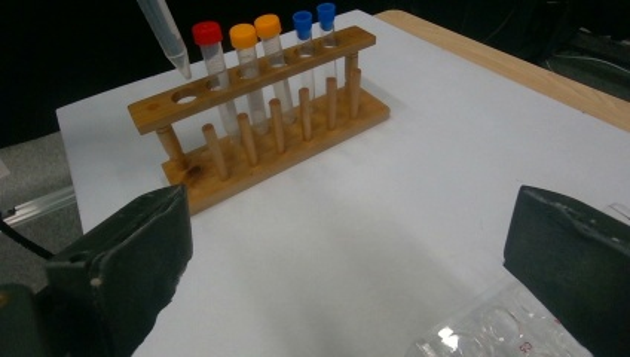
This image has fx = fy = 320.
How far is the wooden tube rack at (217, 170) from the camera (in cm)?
30.3
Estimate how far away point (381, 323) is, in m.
0.219
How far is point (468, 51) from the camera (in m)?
0.505
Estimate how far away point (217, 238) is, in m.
0.271
